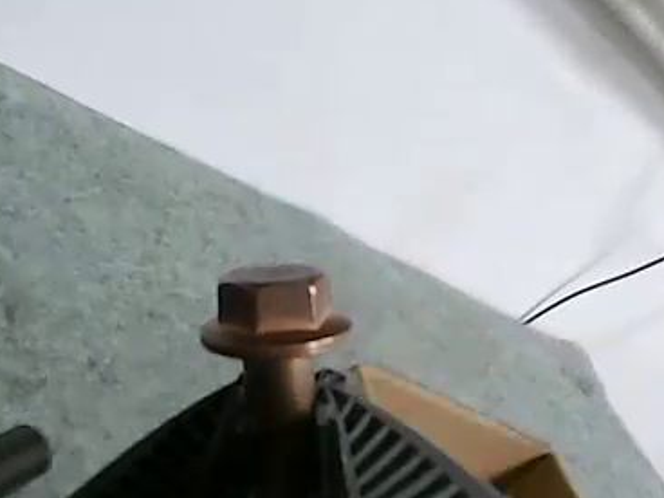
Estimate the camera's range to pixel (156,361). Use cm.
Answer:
roughly 33.5 centimeters
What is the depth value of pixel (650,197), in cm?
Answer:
roughly 70.4 centimeters
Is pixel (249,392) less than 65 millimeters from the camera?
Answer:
no
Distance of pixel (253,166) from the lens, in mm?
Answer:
roughly 535 millimeters
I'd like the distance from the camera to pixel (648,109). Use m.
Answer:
roughly 0.633 meters
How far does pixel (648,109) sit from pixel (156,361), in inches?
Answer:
roughly 18.0 inches
